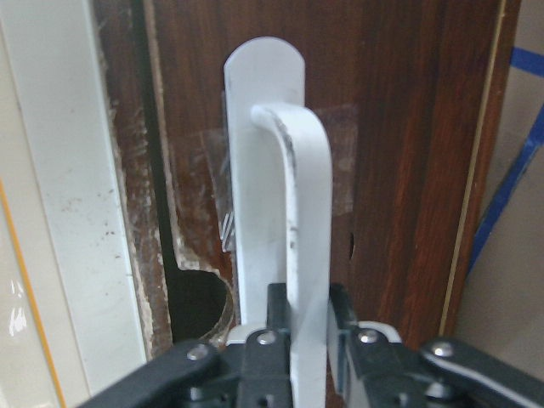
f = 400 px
Please report the distance between the lens and the spot at pixel column 146, row 247.
Options: 3.2 inches | 2.2 inches | 4.6 inches | 6.5 inches
-> 6.5 inches
Where along the depth axis is the spot at pixel column 507, row 210, counting from the camera?
Options: 9.2 inches | 6.5 inches
-> 9.2 inches
Based on this photo, what's the distance between the bar @ column 293, row 213 and the spot at pixel column 146, row 247?
Options: 1.9 inches | 3.0 inches
-> 3.0 inches
The spot at pixel column 338, row 187 to the spot at pixel column 92, row 63, how far?
Options: 2.5 inches | 4.7 inches
-> 4.7 inches
Tell me whether the bar @ column 293, row 213 is closer to the camera than the spot at pixel column 399, row 164.
Options: Yes | No
-> Yes
